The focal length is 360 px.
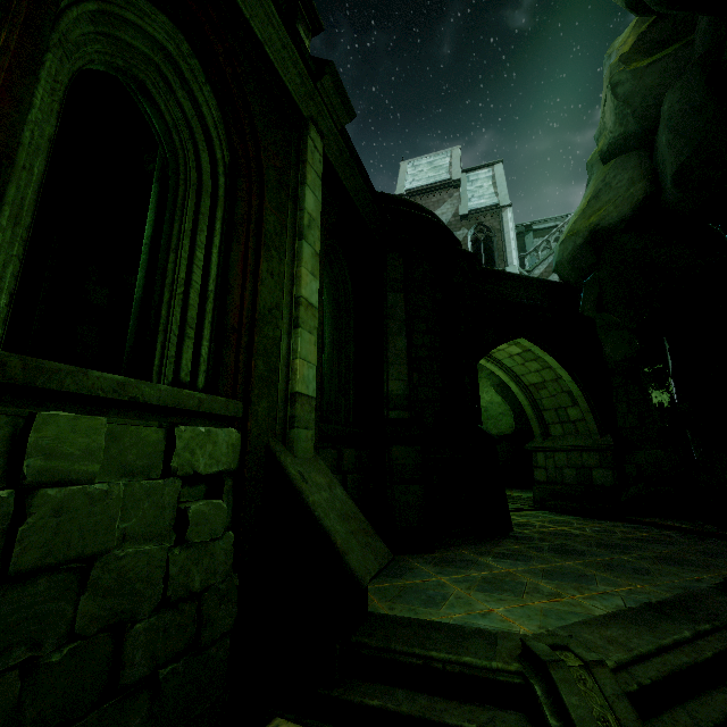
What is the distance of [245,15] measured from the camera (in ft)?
13.4

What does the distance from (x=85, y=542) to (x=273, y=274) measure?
316cm

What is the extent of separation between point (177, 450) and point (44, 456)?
3.11ft

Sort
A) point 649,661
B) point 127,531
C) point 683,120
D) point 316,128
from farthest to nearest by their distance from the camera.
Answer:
point 683,120 > point 316,128 > point 649,661 > point 127,531

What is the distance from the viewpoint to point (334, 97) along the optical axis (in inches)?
215

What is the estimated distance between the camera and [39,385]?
2129 mm

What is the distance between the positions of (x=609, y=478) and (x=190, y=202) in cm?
1478

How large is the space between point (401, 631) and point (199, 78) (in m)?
6.25

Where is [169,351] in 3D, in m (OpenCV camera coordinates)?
(-1.93, -0.12, 3.62)

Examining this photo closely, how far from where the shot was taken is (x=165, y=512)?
2.85 metres

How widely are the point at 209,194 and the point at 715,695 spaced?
270 inches

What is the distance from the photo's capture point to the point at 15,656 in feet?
6.29

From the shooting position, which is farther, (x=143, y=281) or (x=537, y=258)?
(x=537, y=258)

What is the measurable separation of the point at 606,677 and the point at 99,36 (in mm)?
6747

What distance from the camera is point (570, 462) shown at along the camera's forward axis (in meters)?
14.2

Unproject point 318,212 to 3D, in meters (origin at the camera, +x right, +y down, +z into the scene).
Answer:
(-0.66, -2.23, 5.39)

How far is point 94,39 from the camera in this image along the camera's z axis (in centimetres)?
318

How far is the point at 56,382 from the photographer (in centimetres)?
221

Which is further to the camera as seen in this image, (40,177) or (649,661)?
(649,661)

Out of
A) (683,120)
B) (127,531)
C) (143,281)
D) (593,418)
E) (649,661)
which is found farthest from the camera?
(593,418)

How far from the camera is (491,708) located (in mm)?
2959

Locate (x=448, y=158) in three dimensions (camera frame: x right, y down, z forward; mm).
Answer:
(7617, -18455, 32719)

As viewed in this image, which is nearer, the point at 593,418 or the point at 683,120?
the point at 683,120
